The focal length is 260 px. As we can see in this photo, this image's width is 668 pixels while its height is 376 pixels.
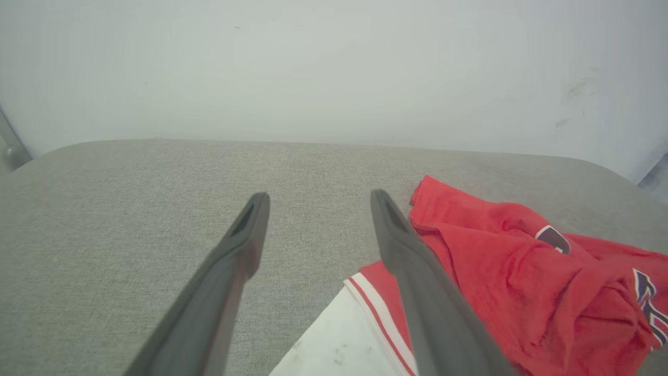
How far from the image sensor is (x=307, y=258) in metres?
0.239

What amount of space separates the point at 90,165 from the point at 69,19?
0.348 m

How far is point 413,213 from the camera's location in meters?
0.288

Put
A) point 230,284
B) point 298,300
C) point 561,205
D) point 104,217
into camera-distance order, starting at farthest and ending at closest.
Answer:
point 561,205 > point 104,217 > point 298,300 > point 230,284

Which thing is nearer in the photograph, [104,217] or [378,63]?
[104,217]

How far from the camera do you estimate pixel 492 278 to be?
0.206 metres

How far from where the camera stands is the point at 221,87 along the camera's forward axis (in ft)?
1.811

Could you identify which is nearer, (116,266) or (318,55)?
(116,266)

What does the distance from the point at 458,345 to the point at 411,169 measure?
35.6 centimetres

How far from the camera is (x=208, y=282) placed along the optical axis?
2.50 inches

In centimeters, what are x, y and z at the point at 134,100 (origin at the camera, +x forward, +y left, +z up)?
(55.1, 43.7, 17.7)

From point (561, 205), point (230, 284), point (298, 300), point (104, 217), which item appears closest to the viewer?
point (230, 284)

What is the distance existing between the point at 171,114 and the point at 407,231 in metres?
0.652

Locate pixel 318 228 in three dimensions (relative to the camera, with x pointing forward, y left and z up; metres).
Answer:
(0.271, 0.015, -0.052)

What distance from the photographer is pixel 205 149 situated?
0.409m

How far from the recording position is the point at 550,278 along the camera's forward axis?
0.184 meters

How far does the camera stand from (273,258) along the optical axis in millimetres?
237

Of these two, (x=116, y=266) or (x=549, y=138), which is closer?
(x=116, y=266)

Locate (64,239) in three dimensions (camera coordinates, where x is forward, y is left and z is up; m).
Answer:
(0.236, 0.262, -0.059)

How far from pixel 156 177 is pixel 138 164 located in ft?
0.190

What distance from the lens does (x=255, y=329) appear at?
0.187 meters

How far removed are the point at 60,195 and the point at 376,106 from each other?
566 millimetres

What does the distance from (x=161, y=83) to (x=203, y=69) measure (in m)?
0.100
